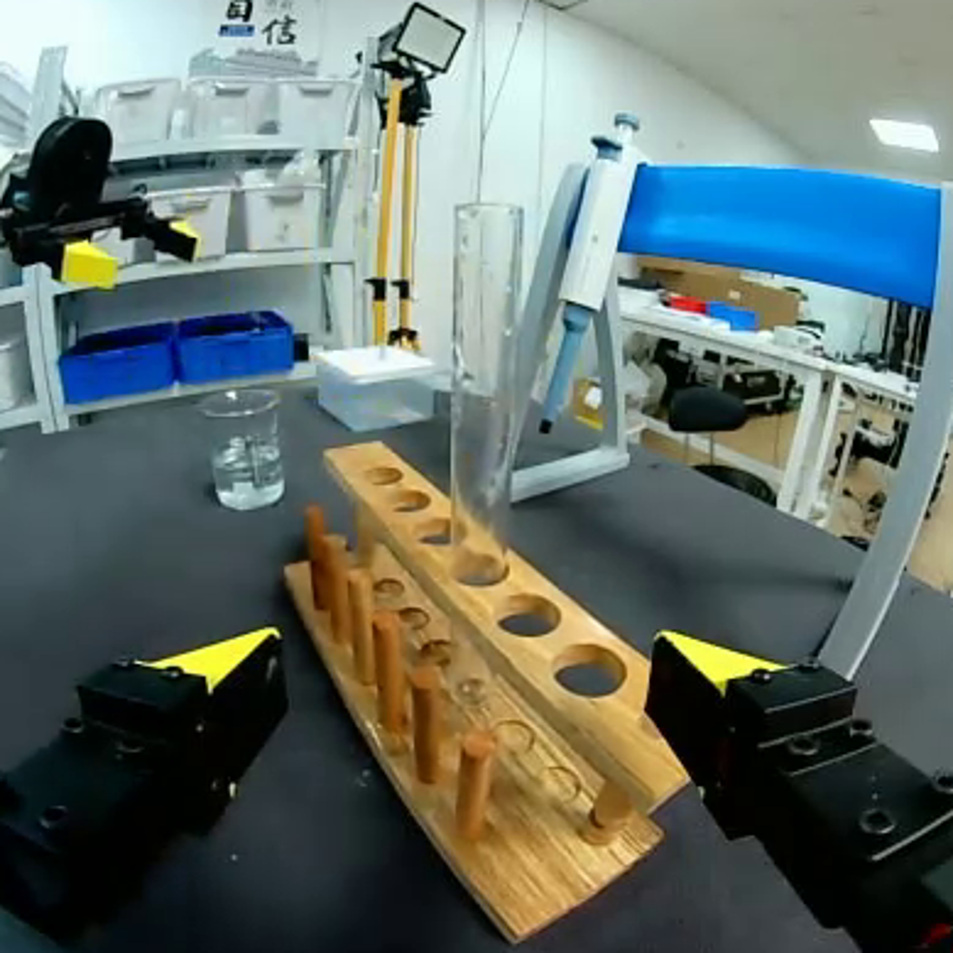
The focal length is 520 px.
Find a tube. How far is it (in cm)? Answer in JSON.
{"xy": [486, 226], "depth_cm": 13.1}
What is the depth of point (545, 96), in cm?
245.0
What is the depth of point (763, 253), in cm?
23.7
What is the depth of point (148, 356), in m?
1.43
